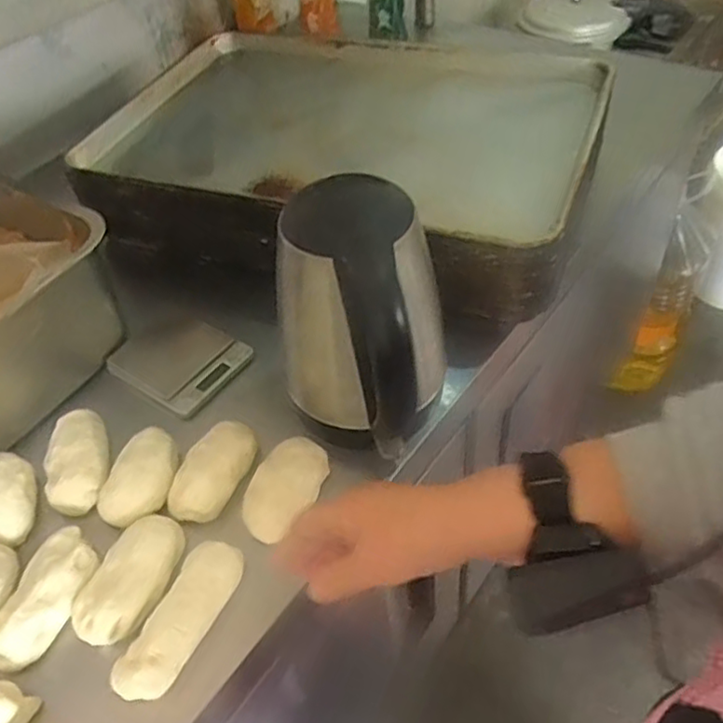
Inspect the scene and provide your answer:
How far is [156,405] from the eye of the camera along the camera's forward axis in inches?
26.49

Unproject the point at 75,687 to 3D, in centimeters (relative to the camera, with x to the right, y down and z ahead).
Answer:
(-21.9, 24.8, 50.3)

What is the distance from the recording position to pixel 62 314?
64.5cm

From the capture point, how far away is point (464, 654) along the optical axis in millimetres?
1220

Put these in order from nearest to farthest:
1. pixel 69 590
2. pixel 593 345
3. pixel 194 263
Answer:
pixel 69 590 < pixel 194 263 < pixel 593 345

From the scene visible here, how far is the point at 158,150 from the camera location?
85.2 cm

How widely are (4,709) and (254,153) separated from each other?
2.011ft

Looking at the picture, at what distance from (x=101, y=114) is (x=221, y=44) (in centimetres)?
23.1

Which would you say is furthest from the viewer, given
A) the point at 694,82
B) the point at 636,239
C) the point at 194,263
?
the point at 636,239

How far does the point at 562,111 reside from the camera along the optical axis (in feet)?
2.567

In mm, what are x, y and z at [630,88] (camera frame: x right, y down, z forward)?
(428, -435, 1049)

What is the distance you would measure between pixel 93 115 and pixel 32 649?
2.783 feet

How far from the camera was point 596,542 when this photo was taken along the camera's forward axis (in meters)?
0.351

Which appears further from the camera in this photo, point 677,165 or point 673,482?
point 677,165

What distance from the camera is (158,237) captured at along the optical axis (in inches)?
31.47

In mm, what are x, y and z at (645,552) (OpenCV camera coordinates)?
(146, 99, 340)

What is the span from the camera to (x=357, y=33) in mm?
1356

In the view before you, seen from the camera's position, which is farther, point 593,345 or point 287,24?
point 593,345

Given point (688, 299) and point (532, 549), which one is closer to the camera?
point (532, 549)

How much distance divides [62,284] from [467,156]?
46.2cm

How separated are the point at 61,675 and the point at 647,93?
3.680 feet

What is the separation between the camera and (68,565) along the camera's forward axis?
53.6 centimetres

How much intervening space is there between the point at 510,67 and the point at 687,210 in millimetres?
746
